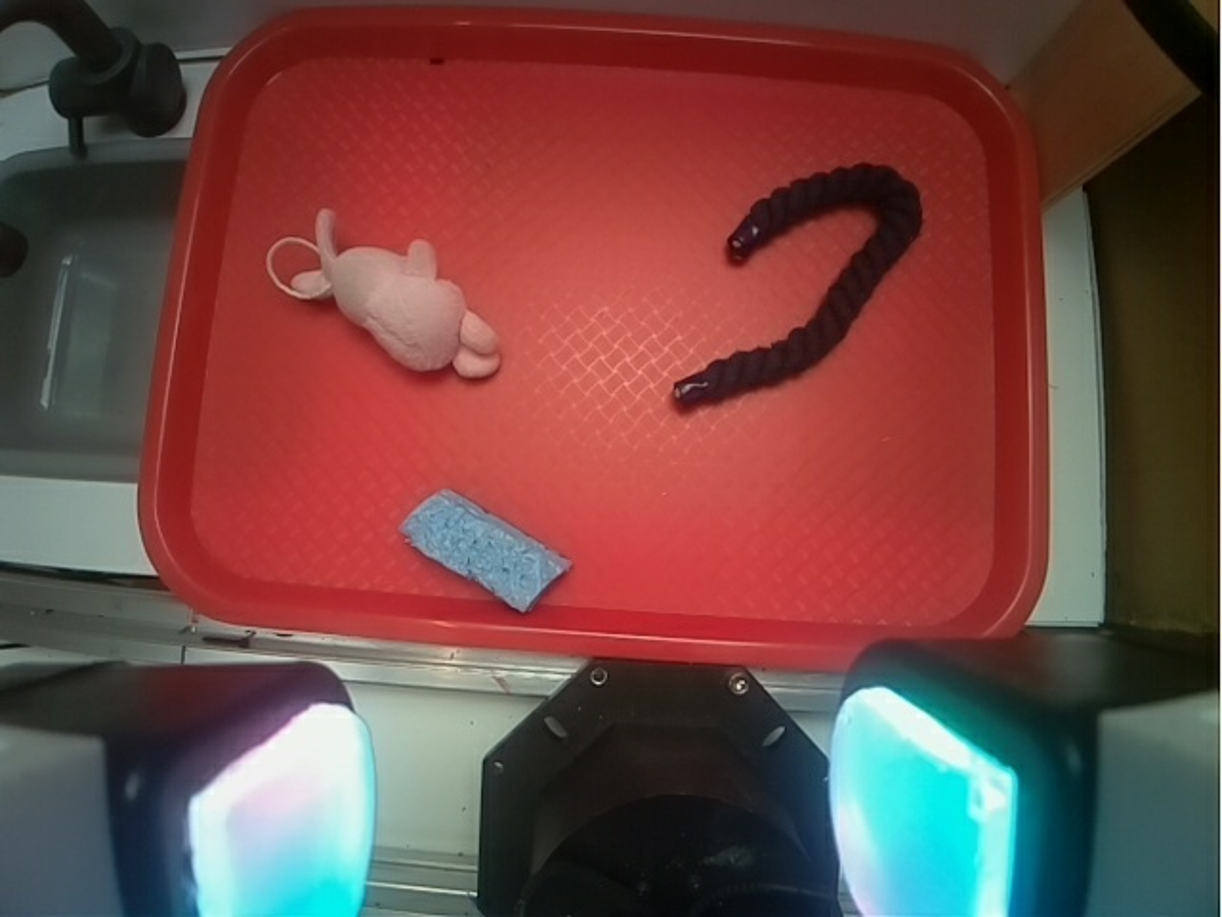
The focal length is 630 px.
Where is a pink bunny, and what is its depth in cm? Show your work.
Location: (405, 308)
Edges: (315, 241), (499, 357)
Span in the image = sqrt((499 - 315)**2 + (357 - 241)**2) = 218 px
Real span ~ 9.8 cm
Depth = focal length * real span / span in the image = 630 * 9.8 / 218 = 28.3 cm
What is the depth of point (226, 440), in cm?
30.1
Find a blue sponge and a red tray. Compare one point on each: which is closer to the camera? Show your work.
Blue sponge: at (482, 547), depth ~ 27.6 cm
Red tray: at (575, 46), depth ~ 31.1 cm
Comparison: 27.6 < 31.1
Closer: blue sponge
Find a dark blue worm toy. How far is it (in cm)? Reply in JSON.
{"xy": [856, 287], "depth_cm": 29.3}
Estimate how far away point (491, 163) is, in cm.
31.2
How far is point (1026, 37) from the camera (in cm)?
28.2
